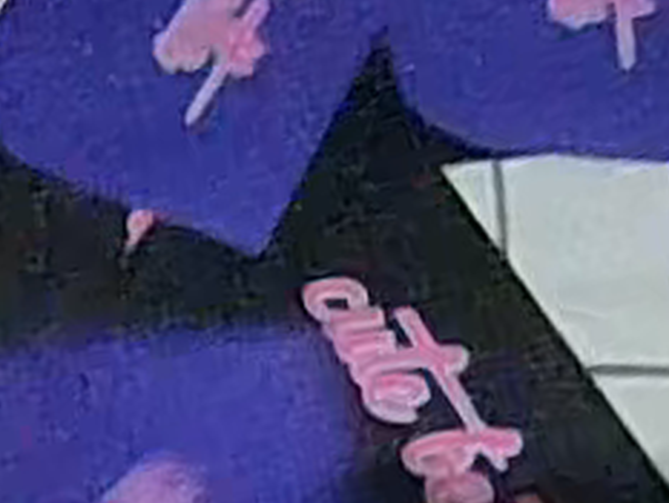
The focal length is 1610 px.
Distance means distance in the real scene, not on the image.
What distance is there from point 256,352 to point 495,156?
0.134 m

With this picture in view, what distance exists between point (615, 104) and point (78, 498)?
27.7cm

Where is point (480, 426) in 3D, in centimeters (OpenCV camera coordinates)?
(5.3, 6.4, 60.1)

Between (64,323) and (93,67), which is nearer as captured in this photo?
(64,323)

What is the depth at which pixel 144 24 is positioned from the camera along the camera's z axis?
690 millimetres

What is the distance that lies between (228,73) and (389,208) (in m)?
0.091

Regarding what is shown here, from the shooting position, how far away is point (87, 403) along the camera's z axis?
0.585 metres

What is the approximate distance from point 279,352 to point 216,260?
0.157 feet

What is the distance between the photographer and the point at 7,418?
0.582m

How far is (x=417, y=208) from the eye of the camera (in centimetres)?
64.9

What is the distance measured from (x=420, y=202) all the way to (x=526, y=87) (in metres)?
0.073

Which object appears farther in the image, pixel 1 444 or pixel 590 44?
pixel 590 44

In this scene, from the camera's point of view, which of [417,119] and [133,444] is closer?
[133,444]

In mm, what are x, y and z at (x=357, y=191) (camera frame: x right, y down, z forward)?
(9, -24, 651)

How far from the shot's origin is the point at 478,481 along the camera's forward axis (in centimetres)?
58.9

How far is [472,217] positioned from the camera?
2.128 ft

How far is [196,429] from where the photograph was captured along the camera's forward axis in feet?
1.905

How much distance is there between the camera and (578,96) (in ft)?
2.233

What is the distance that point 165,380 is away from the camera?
0.593 metres

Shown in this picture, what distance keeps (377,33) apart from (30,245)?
176 millimetres

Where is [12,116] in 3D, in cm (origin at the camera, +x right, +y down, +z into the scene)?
(-13.2, -5.5, 65.3)
